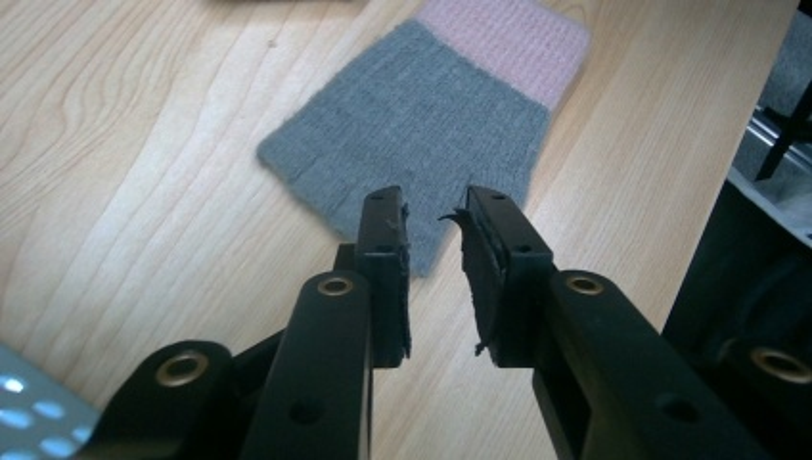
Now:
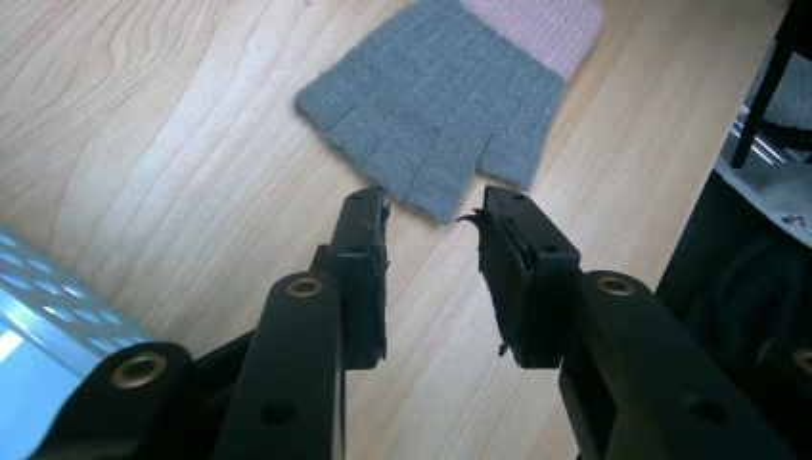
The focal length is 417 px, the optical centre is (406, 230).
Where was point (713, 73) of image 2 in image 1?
[715, 90]
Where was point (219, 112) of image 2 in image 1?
[178, 168]
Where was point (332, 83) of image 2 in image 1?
[297, 130]
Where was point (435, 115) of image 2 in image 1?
[409, 159]
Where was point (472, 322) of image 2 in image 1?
[456, 382]
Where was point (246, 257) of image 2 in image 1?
[208, 324]
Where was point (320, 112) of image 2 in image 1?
[284, 162]
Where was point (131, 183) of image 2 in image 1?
[85, 250]
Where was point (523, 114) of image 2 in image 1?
[505, 150]
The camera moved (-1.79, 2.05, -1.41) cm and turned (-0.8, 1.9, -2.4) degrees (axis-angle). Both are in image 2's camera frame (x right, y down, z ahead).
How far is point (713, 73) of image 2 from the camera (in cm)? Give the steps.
Match in image 1: (715, 90)
Lens distortion: small
Without the rotation = (715, 90) rotated by (0.8, -1.9, 2.4) degrees = (701, 99)
Shift in y = 99 - 73 = 26 px
Pixels from centre = 99 - 230 = -131 px
Depth = (focal length × move down - pixels from centre × move ahead) / shift = (417 × 2.05 - (-131) × (-1.41)) / 26 = (854.85 - 184.71) / 26 = 670.14 / 26 = 25.8 cm
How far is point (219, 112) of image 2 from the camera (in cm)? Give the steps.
Match in image 1: (178, 168)
Lens distortion: small
Without the rotation = (178, 168) rotated by (0.8, -1.9, 2.4) degrees = (162, 151)
Shift in x = 162 - 219 = -57 px
Pixels from centre = 162 - 406 = -244 px
Depth = (focal length × move right - pixels from centre × move ahead) / shift = (417 × (-1.79) - (-244) × (-1.41)) / (-57) = (-746.43 - 344.04) / (-57) = -1090.47 / (-57) = 19.1 cm
